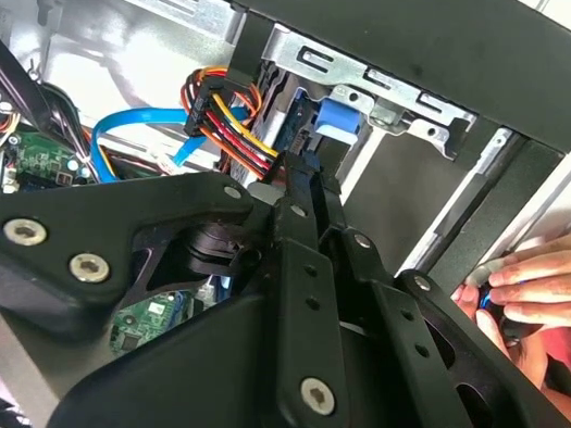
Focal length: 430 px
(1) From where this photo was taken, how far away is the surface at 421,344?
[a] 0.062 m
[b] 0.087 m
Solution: [b]
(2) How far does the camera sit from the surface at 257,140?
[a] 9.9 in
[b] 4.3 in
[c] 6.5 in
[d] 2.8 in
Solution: [c]
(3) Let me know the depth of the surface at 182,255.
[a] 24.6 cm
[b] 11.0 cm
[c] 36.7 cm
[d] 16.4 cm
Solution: [b]
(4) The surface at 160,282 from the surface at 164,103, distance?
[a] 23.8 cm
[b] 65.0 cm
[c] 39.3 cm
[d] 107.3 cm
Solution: [a]
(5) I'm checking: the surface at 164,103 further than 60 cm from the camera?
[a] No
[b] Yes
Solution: [a]
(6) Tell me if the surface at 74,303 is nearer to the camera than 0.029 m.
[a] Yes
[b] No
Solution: [b]
